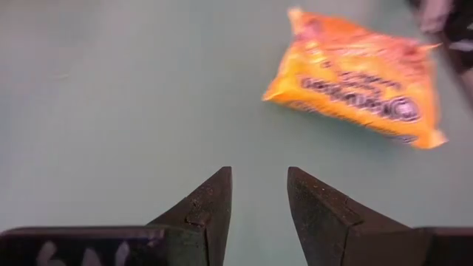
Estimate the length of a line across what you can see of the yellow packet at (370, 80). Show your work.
Actual size ≈ 12.9 cm
Endpoints: (285, 54), (436, 100)
Apparent size = √((436 − 285)² + (100 − 54)²) = 158 px
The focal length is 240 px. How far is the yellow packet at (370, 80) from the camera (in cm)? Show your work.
Depth = focal length × actual size ÷ apparent size = 240 × 12.9 ÷ 158 = 19.6 cm
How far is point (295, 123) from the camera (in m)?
0.203
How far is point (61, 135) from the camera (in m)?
0.169
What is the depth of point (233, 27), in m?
0.257
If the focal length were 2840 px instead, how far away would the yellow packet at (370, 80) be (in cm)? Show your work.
Depth = focal length × actual size ÷ apparent size = 2840 × 12.9 ÷ 158 = 231.9 cm
